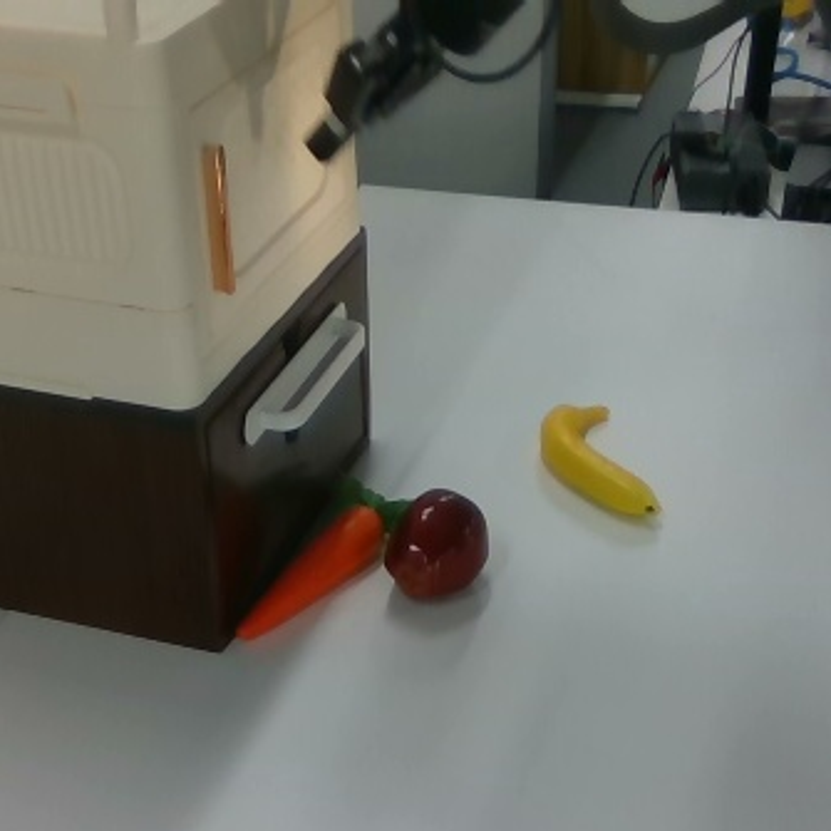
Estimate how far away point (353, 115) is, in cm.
101.8
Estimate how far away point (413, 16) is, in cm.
96.6
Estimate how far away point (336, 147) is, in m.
1.06
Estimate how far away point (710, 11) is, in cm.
82.3
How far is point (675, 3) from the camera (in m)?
0.82
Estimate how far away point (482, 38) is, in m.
0.98
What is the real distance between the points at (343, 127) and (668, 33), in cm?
27.7
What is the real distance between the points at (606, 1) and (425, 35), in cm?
17.1
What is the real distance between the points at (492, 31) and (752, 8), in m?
0.20
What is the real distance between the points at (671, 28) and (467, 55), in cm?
18.8
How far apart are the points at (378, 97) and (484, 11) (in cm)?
9.8
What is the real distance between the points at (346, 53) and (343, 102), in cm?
4.9
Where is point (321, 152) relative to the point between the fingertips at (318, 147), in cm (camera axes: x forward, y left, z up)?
-1.3, -0.2, -0.7
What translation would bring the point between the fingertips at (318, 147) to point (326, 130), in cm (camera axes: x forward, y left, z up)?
-2.4, -0.6, 0.5
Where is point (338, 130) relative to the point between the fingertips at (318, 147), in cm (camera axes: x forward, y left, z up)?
-2.8, -1.4, 0.4
